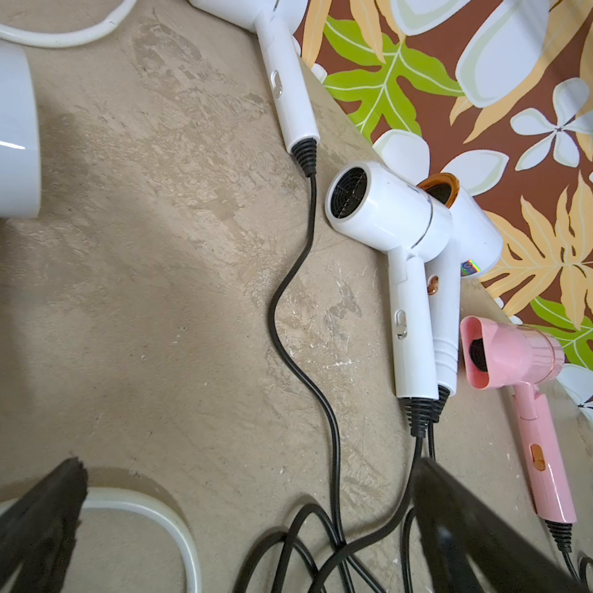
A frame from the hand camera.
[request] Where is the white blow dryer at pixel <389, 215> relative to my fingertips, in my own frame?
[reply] Right by 0.121 m, up by 0.011 m and forward by 0.229 m
